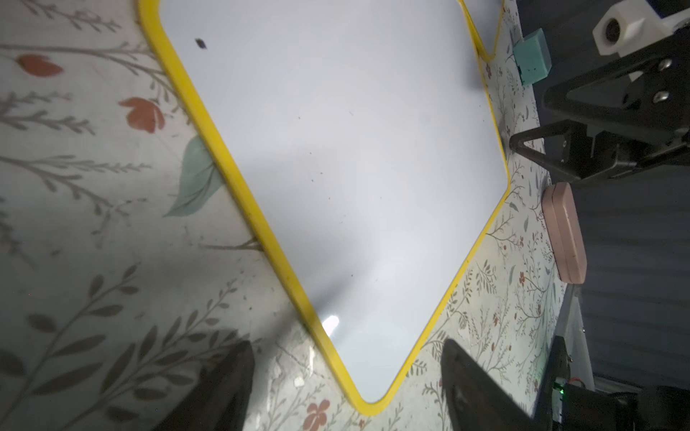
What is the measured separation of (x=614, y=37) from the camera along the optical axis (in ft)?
0.716

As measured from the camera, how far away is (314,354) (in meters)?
0.116

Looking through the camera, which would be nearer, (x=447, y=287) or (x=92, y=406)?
(x=92, y=406)

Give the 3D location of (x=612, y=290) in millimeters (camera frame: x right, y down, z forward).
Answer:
(548, 144, 492)

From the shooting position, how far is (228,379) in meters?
0.076

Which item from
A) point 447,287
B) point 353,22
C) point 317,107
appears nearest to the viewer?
point 317,107

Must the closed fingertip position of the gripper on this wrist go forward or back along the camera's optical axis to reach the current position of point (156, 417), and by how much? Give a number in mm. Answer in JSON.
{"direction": "back", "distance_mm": 17}

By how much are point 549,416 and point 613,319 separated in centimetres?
37.8

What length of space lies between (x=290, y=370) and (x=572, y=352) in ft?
1.943

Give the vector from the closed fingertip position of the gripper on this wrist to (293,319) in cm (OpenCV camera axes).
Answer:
(-2.4, -0.6, 1.6)

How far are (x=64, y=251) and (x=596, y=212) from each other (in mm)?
696

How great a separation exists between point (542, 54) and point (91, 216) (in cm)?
52.1

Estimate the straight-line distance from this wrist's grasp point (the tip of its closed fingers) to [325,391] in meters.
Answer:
0.040

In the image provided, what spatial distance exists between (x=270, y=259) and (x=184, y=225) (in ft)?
0.114

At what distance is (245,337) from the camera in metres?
0.097

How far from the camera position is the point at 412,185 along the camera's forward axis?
176 millimetres

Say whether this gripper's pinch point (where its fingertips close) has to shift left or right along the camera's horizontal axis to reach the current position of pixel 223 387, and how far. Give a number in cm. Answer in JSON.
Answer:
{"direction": "left", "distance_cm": 3.7}

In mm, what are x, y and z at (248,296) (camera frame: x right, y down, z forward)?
(-40, 31, 99)

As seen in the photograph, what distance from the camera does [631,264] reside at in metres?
0.459

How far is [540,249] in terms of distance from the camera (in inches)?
14.80

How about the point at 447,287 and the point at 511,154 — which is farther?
the point at 511,154

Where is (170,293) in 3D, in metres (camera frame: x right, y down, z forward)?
(-0.060, 0.025, 0.083)

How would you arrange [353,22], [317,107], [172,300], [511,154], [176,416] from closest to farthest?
[176,416] < [172,300] < [317,107] < [353,22] < [511,154]

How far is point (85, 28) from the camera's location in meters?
0.075

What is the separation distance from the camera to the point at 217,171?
96 millimetres

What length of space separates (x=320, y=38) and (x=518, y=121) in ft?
1.171
